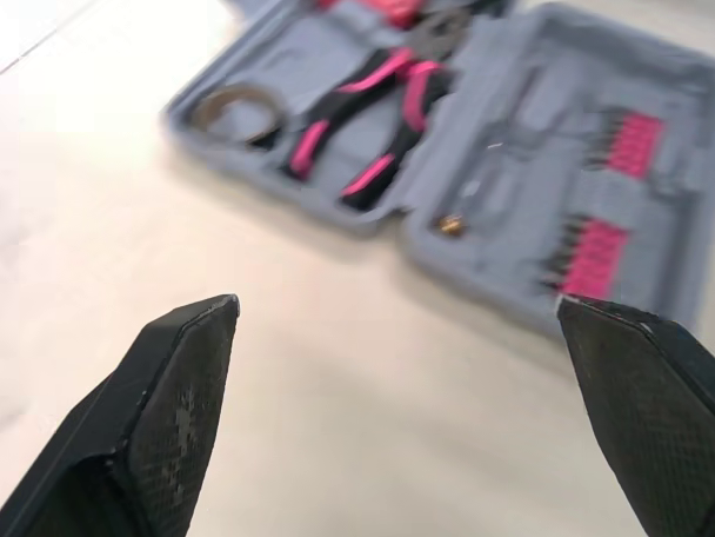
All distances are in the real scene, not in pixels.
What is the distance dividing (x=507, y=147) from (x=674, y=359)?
0.580 feet

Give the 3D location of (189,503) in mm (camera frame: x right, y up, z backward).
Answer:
(-26, -37, -72)

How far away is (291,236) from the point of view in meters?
0.206

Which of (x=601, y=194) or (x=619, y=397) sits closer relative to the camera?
(x=619, y=397)

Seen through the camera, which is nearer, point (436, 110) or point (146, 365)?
point (146, 365)

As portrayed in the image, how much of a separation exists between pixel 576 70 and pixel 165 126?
0.716 ft

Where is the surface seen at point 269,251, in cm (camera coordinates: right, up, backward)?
(-3.8, 0.7, -20.3)

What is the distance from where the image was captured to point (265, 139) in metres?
0.219

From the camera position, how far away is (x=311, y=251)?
0.667 feet

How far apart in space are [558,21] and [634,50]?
0.045 m

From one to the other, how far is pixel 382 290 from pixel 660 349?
132mm

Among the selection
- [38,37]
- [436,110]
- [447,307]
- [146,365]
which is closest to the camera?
[146,365]

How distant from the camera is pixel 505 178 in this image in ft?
0.709

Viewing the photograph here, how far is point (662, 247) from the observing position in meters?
0.206

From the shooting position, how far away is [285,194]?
20.3 centimetres

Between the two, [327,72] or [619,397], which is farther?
[327,72]

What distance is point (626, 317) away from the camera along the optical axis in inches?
3.09

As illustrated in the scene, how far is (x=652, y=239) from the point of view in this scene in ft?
0.681

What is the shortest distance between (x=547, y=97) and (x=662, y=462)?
21.4 cm

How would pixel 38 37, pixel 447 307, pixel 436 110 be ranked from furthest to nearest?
pixel 38 37
pixel 436 110
pixel 447 307

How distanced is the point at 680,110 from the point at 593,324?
22.6cm

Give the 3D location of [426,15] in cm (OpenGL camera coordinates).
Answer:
(4.1, 15.0, -27.0)

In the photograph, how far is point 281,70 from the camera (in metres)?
0.244
